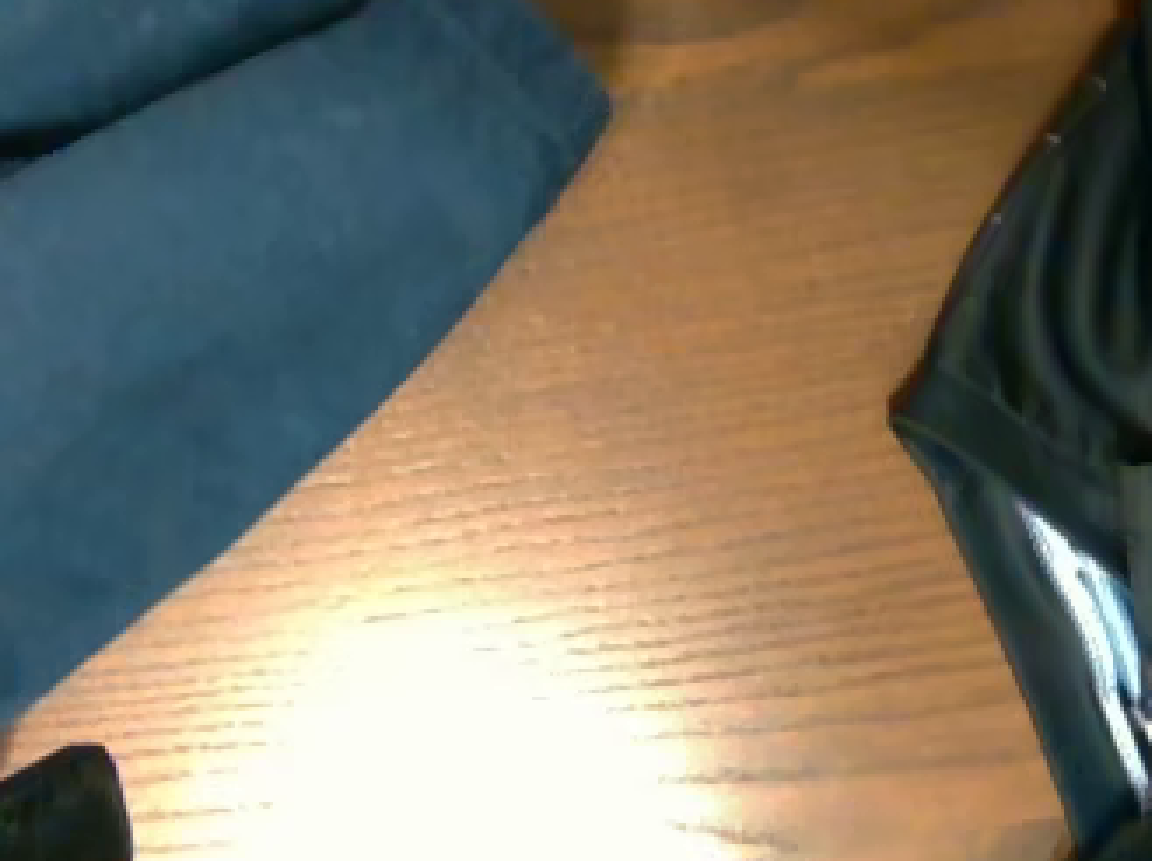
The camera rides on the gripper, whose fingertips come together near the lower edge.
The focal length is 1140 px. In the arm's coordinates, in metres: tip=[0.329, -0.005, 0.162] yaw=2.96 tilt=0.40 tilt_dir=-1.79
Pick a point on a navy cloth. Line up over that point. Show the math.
Navy cloth: pixel (61, 176)
Where the gripper would land: (668, 543)
Gap right in the image ≈ -0.134 m
Gap up in the image ≈ 0.082 m
Image right, in the arm's axes = (cos(yaw), sin(yaw)) = (cos(2.96), sin(2.96)) = (-0.984, 0.181)
Image up, in the arm's axes = (-sin(yaw), cos(yaw)) = (-0.181, -0.984)
Move = gap right · image right + gap up · image up = -0.134 · (-0.984, 0.181) + 0.082 · (-0.181, -0.984) = (0.117, -0.105) m
New position = tip + move = (0.329, -0.005) + (0.117, -0.105) = (0.446, -0.110) m
Distance to move = √(0.117² + (-0.105)²) = 0.157 m
Lined up before the move (within 0.02 m)? 0.157 ≥ 0.02, so no
